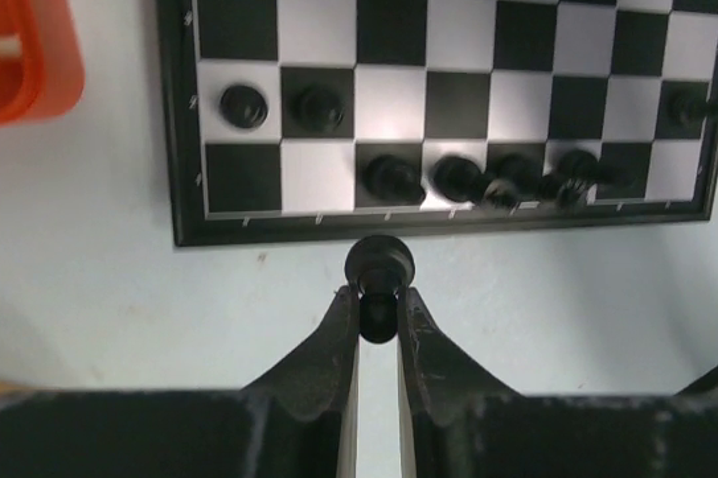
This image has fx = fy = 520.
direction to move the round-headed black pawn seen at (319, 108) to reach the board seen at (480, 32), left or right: right
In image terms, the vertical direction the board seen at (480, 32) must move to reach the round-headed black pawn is down.
